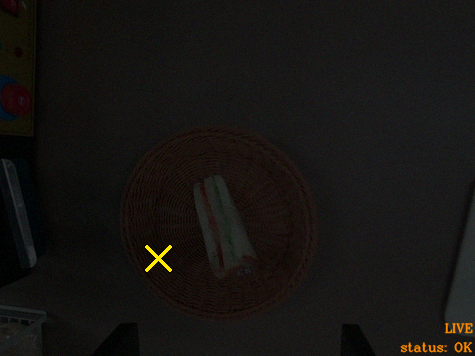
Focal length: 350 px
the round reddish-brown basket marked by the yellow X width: 290 millimetres
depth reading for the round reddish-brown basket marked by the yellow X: 554 millimetres
